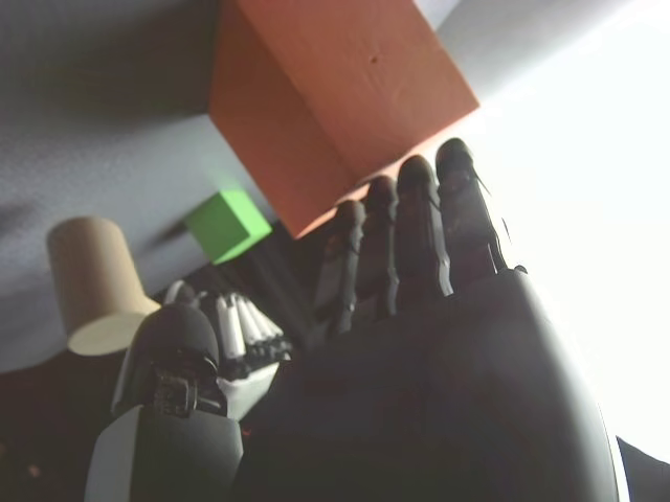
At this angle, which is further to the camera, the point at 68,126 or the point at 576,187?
the point at 576,187

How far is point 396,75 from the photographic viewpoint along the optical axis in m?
0.174

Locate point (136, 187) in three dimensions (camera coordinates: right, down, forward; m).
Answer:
(-0.172, -0.062, 0.267)

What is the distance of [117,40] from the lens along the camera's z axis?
0.139 meters

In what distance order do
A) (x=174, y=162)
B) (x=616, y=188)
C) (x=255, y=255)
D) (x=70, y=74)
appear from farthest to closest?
(x=255, y=255)
(x=616, y=188)
(x=174, y=162)
(x=70, y=74)

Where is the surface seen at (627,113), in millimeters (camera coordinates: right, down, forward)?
(352, -201, 443)

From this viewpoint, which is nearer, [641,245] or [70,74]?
[70,74]

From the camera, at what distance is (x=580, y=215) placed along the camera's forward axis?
541 mm

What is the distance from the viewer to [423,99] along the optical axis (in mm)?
179

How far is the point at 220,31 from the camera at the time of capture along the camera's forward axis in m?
0.170

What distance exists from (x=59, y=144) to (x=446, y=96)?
20.2cm

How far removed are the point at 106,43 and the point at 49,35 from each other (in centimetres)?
2.2

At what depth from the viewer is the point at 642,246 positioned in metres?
0.526

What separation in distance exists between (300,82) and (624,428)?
3.108 feet

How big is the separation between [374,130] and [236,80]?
0.084m

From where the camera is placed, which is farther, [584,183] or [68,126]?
[584,183]

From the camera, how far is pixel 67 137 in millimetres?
170

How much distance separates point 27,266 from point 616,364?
34.47 inches

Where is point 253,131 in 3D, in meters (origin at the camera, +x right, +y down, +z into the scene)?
(-0.061, -0.080, 0.202)

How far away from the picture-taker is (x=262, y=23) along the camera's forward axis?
5.91 inches

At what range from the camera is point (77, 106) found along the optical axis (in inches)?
6.15

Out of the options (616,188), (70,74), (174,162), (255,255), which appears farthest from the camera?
(255,255)

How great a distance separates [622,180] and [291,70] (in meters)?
0.532
